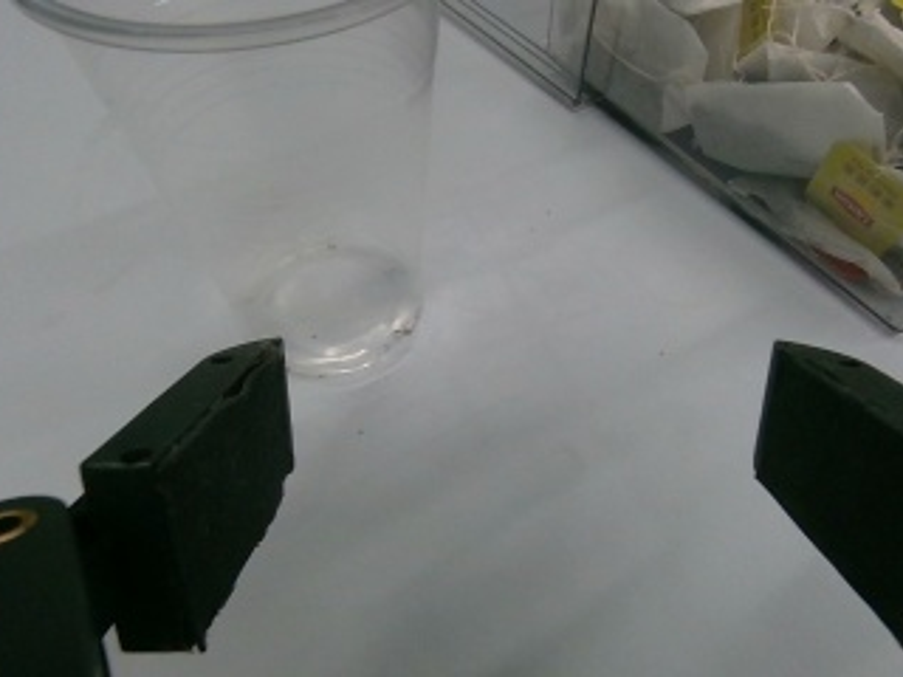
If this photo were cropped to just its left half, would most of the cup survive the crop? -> yes
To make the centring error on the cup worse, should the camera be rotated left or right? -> right
